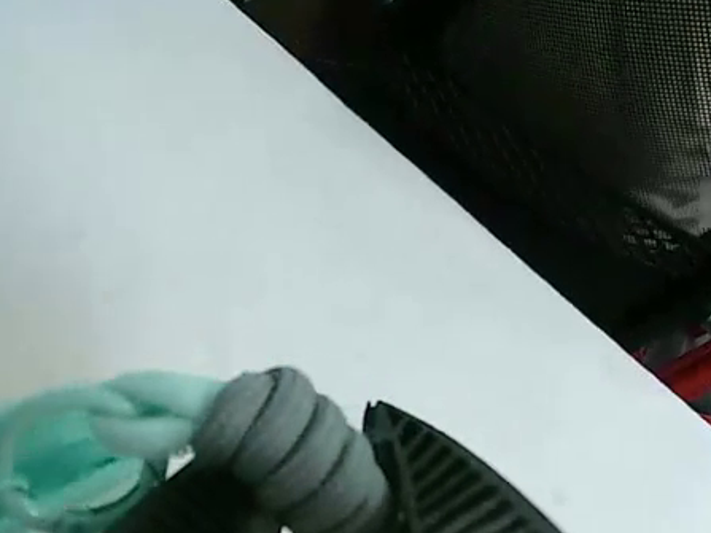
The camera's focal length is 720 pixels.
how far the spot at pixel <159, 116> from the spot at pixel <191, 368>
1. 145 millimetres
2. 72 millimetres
1
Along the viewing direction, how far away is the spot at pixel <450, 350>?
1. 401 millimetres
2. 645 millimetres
1
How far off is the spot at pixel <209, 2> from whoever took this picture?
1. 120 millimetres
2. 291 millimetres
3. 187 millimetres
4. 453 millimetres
4
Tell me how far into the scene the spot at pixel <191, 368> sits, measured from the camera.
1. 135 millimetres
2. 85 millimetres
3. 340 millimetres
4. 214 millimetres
3
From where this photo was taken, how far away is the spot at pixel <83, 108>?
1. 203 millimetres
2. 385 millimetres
2
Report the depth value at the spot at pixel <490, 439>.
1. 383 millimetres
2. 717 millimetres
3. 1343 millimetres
1
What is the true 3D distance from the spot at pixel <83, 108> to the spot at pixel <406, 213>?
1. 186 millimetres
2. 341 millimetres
1
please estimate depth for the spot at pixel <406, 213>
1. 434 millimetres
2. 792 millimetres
1
